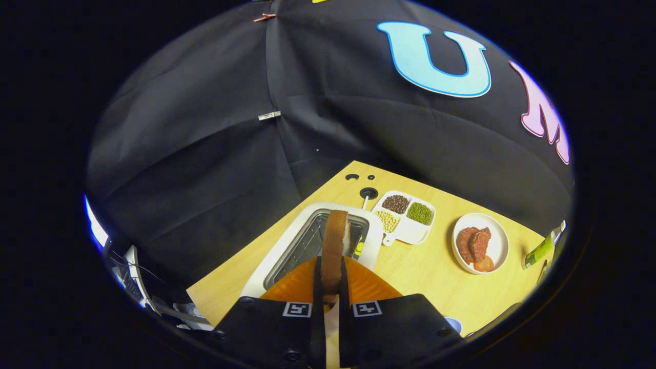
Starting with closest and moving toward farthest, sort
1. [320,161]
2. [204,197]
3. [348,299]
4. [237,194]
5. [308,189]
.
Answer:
[348,299] < [204,197] < [237,194] < [320,161] < [308,189]

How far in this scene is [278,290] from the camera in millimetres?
82

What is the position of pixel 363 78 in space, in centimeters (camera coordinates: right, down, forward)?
(9.7, -41.5, 41.4)

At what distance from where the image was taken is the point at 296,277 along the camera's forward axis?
10.2cm

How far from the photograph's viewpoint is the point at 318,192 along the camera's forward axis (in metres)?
0.507

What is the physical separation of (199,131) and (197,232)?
1.563 feet

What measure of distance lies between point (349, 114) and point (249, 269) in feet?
2.057

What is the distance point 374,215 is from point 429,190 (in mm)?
361

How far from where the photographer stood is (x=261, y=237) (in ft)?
1.268

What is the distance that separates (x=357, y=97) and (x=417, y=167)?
0.343 meters

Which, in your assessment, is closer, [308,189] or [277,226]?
[277,226]

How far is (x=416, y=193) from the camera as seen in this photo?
466mm

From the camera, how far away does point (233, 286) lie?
0.875 ft

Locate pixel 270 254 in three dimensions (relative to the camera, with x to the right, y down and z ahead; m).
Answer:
(-0.074, 0.085, 0.176)

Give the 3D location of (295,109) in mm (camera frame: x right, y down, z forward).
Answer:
(-158, -401, 632)

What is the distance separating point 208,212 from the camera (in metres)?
0.559

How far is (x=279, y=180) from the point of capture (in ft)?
2.672

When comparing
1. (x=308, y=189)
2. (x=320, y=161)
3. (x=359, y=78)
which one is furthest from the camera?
(x=308, y=189)

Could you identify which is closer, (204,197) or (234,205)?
(204,197)

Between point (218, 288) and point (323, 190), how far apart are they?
17.24 inches

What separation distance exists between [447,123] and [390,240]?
1.299ft

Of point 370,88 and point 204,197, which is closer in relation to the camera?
point 370,88

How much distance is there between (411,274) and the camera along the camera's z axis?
275 millimetres
